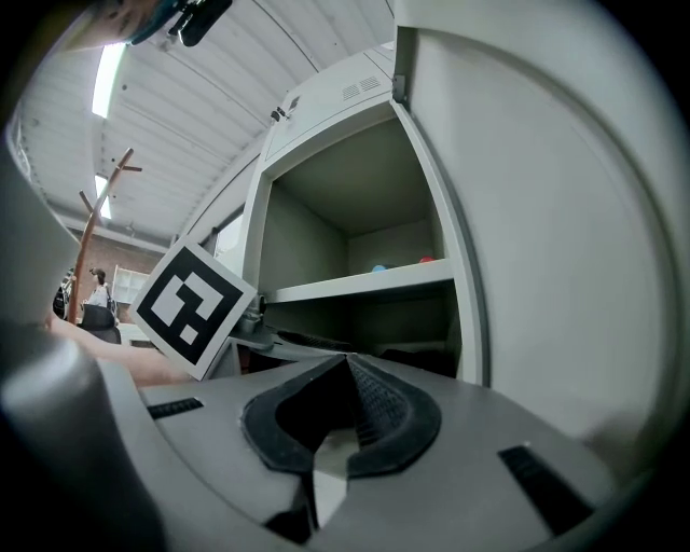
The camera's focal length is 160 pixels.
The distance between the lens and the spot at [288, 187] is 29.8 centimeters.
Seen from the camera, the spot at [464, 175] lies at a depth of 8.7 centimeters.
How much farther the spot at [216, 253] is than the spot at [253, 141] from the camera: 87.3 centimeters.
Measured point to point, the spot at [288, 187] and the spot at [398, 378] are 35.5 centimeters apart.
